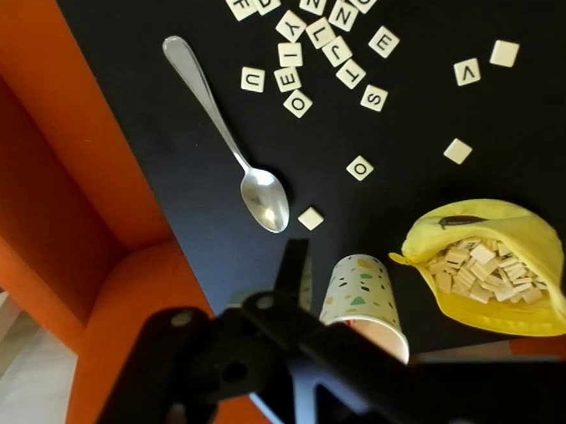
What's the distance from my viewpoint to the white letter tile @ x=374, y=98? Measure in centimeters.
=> The distance between the camera and the white letter tile @ x=374, y=98 comes out to 41 cm.
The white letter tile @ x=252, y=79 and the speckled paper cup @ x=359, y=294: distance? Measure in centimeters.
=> The direct distance between the white letter tile @ x=252, y=79 and the speckled paper cup @ x=359, y=294 works out to 21 cm.
